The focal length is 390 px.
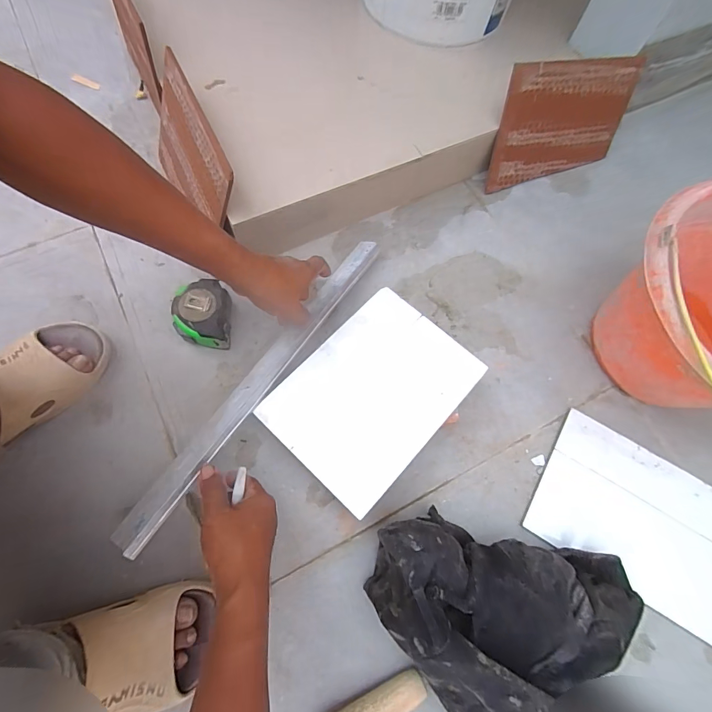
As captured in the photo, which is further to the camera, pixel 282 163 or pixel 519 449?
pixel 282 163

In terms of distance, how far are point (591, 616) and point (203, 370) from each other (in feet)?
1.768

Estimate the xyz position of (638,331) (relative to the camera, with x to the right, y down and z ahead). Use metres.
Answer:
(0.336, -0.030, 0.475)

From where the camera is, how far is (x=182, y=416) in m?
0.532

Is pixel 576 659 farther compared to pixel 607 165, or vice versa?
pixel 607 165

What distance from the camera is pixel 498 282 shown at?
0.625 m

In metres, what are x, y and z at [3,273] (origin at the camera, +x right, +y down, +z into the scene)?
(-0.534, -0.126, 0.583)

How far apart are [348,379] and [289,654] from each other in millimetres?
319

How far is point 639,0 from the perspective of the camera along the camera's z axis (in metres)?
0.584

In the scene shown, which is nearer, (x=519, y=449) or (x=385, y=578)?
(x=385, y=578)

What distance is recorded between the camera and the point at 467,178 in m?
0.686

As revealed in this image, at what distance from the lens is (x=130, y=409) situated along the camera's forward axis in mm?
528

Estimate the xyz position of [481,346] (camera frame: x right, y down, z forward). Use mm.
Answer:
(186, -16, 589)

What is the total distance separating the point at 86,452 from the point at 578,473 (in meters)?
0.649

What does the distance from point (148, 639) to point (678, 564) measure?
611 mm

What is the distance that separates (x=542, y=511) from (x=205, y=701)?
42.5cm

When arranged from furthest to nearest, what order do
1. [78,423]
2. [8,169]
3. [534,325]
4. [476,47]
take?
1. [476,47]
2. [534,325]
3. [78,423]
4. [8,169]

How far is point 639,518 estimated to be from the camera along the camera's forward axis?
1.690 ft

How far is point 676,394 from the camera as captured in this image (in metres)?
0.487

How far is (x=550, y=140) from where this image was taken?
0.650 meters

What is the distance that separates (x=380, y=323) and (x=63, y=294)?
1.549 ft

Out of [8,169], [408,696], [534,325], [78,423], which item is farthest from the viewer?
[534,325]

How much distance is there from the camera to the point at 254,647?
289 millimetres
